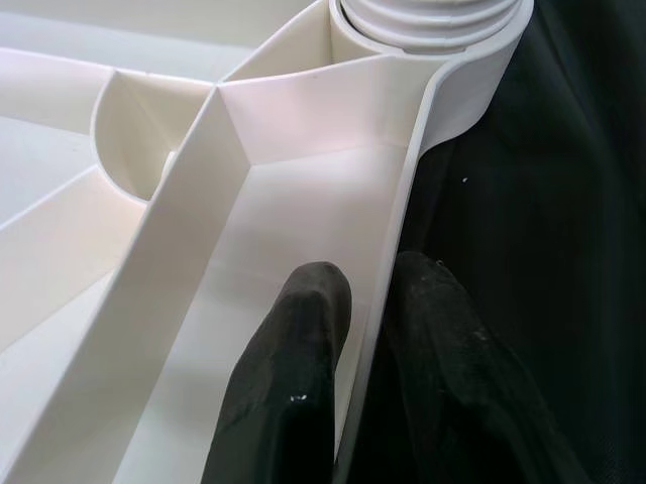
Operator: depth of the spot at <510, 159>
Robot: roughly 15.1cm
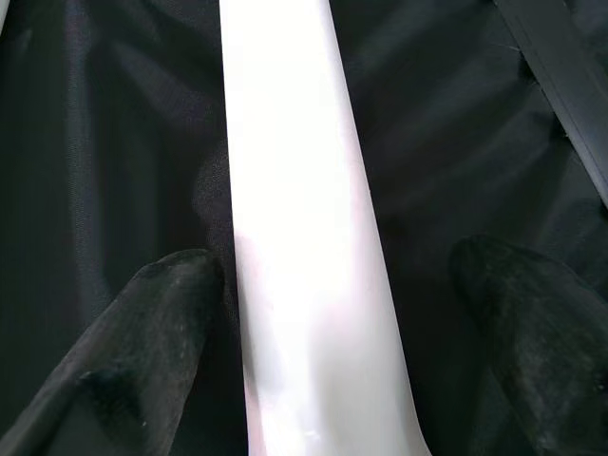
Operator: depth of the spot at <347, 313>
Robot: roughly 8.0cm
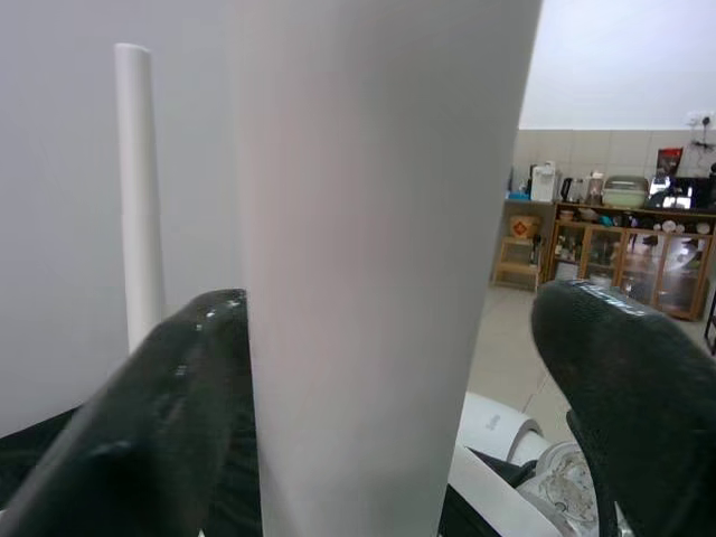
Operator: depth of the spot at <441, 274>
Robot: roughly 6.3cm
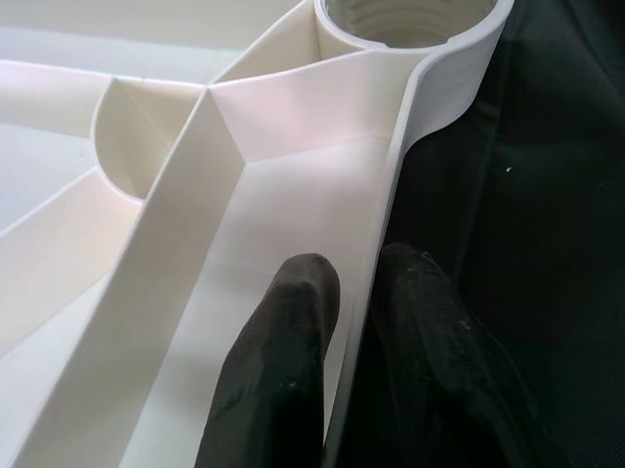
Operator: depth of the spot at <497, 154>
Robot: roughly 13.4cm
